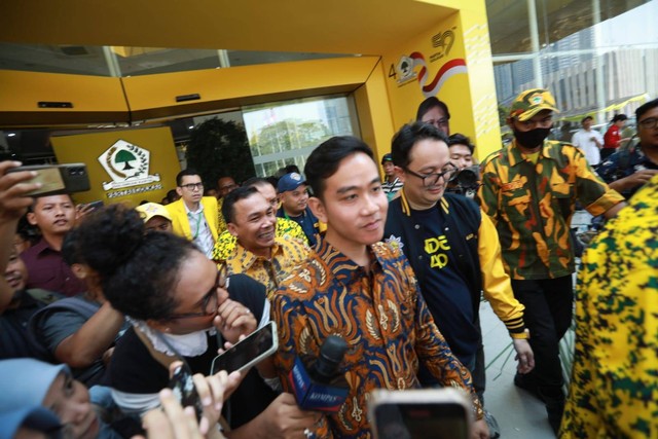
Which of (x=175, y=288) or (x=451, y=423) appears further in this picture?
(x=175, y=288)

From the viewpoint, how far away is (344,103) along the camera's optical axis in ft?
25.5

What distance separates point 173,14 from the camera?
13.5ft

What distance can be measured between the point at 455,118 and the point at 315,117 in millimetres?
2975

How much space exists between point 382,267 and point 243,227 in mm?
1144

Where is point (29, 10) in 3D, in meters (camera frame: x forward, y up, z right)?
(3.56, 2.19, -3.15)

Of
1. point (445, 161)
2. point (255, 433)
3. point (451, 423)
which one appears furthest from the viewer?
point (445, 161)

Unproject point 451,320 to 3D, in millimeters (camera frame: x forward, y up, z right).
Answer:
(1676, -499, 608)

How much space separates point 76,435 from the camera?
0.78m

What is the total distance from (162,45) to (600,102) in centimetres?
1078

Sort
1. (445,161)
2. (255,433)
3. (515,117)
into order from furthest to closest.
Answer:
(515,117), (445,161), (255,433)

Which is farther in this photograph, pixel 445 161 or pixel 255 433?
pixel 445 161

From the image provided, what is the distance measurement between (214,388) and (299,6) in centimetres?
495

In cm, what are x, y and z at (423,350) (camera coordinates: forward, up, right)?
(136, -52, 38)

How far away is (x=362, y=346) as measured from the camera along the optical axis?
1.09 meters

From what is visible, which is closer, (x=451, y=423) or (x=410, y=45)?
(x=451, y=423)

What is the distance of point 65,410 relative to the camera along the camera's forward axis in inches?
29.9

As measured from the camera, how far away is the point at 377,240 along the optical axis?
1.13 metres

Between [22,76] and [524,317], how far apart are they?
6546 millimetres

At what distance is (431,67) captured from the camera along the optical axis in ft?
20.4

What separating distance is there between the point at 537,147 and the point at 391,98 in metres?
5.71

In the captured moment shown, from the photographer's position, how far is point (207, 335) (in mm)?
1189

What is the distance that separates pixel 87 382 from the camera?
1454mm
